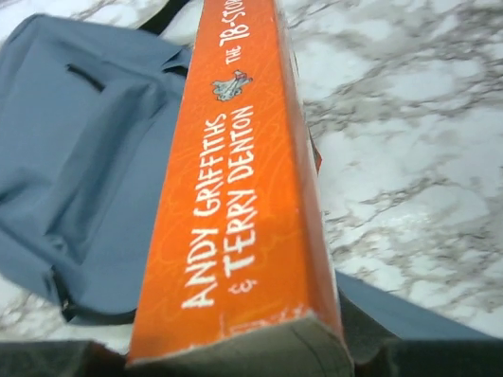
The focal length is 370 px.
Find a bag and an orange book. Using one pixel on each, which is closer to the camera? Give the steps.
Bag: pixel (88, 94), depth ~ 40.4 cm
Orange book: pixel (224, 220), depth ~ 7.2 cm
Comparison: 7.2 < 40.4
Closer: orange book
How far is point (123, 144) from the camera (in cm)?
42.8
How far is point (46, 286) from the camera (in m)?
0.43
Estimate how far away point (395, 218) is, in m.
0.43
